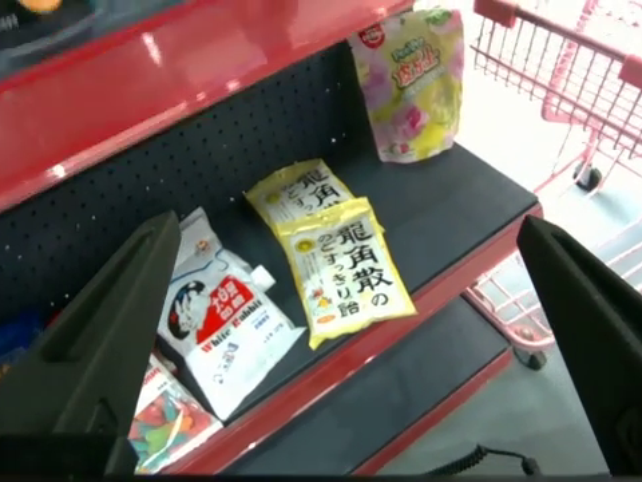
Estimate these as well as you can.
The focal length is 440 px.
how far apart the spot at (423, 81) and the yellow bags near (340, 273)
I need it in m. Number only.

0.303

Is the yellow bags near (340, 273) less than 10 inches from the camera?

no

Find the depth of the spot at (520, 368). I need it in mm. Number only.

984

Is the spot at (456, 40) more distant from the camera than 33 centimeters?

yes

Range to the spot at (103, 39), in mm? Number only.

177

